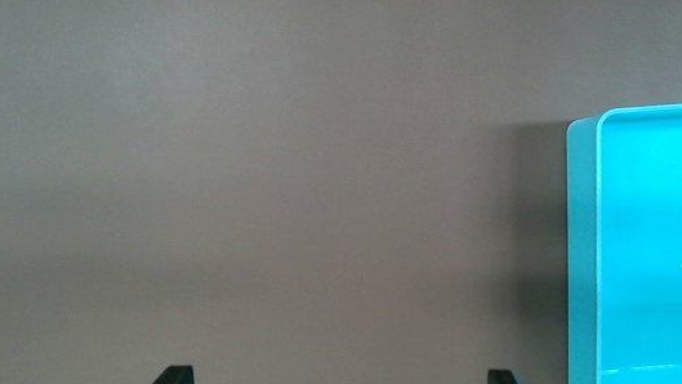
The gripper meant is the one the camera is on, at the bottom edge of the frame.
The approach-axis offset between the TCP and the teal bin at pixel (584, 275) is 261 mm.
